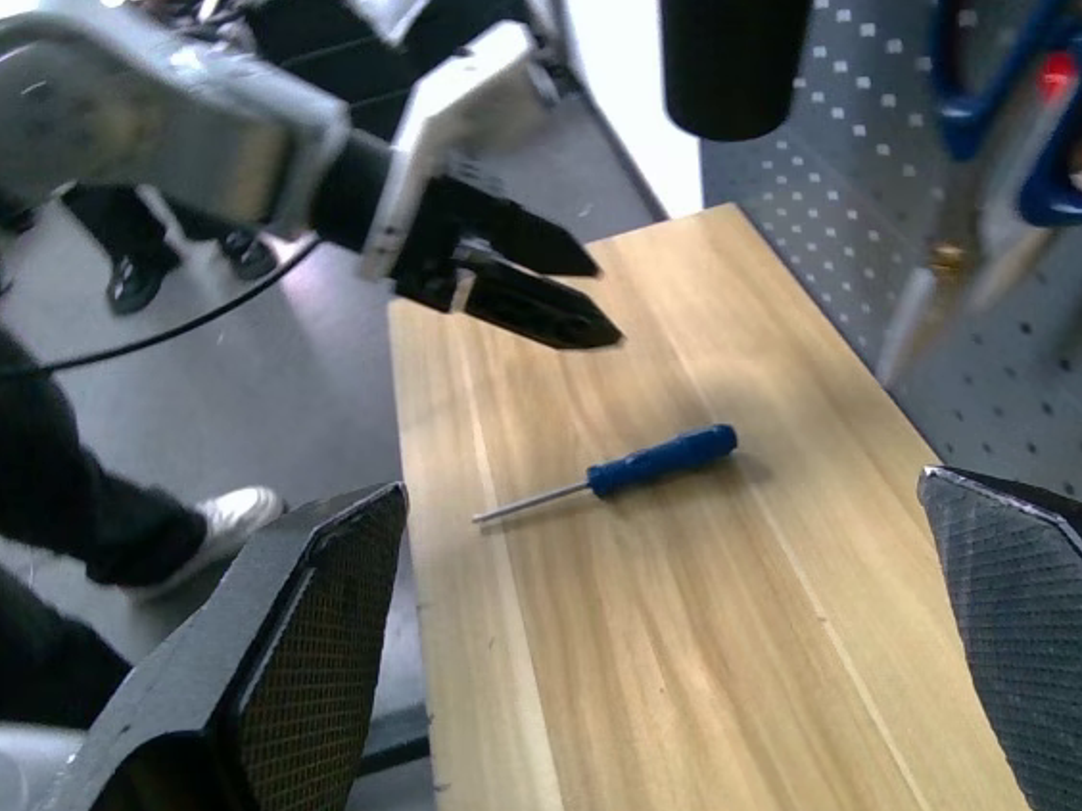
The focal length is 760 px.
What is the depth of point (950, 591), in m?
0.10
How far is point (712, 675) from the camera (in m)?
0.34
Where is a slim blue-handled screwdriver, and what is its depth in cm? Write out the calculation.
Position in the image: (697, 447)
Edge pixels: (475, 522), (735, 435)
Size in pixels = sqrt((735 - 475)**2 + (522 - 435)**2) = 274 px
Physical size ~ 15.5 cm
Depth = focal length * physical size / size in pixels = 760 * 15.5 / 274 = 43.0 cm
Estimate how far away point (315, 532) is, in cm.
7.8
